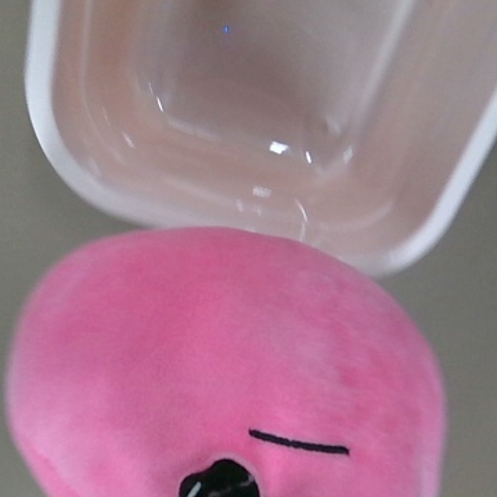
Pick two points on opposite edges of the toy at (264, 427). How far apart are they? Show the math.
Actual size ~ 16.3 cm
Edges: (33, 472), (442, 394)
Apparent size = sqrt((442 - 33)**2 + (472 - 394)**2) = 416 px
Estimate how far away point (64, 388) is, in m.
0.190
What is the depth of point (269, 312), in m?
0.199
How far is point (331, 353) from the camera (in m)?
0.193
